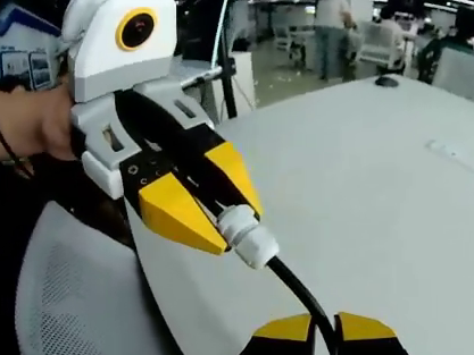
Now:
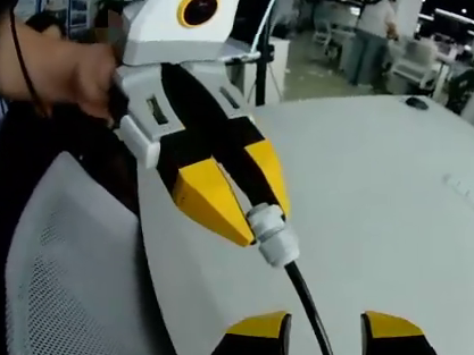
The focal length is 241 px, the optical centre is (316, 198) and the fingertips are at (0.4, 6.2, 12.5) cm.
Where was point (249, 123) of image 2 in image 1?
[208, 129]
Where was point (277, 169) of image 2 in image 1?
[243, 169]
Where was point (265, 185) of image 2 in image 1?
[230, 187]
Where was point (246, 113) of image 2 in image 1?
[204, 120]
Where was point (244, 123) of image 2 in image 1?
[203, 130]
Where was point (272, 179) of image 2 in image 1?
[237, 180]
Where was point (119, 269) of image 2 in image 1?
[127, 304]
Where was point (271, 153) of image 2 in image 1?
[234, 155]
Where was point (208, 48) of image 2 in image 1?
[156, 66]
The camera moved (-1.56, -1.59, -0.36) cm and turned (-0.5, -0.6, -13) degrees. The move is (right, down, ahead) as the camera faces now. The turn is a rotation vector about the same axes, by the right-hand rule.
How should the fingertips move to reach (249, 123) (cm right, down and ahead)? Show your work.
In image 1: (208, 129)
Lens distortion: too large to triangulate
Estimated depth ~ 14.6 cm
Right of the camera ~ -4.3 cm
Down from the camera ~ -4.9 cm
Offset = (right, down, depth) - fingertips = (-4.3, -4.9, 14.6) - (0.4, 6.2, 12.5) = (-4.7, -11.1, 2.1) cm
Is that point where the fingertips would close? no
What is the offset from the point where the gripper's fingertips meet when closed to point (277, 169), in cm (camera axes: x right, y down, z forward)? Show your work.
In image 1: (243, 169)
Lens distortion: too large to triangulate
Estimated depth ~ 14.1 cm
Right of the camera = (x - centre x) * depth / focal length = (277 - 316) * 14.1 / 241 = -2.3 cm
Down from the camera = (y - centre y) * depth / focal length = (169 - 198) * 14.1 / 241 = -1.7 cm
Offset = (right, down, depth) - fingertips = (-2.3, -1.7, 14.1) - (0.4, 6.2, 12.5) = (-2.7, -7.9, 1.6) cm
Is that point where the fingertips would close? no
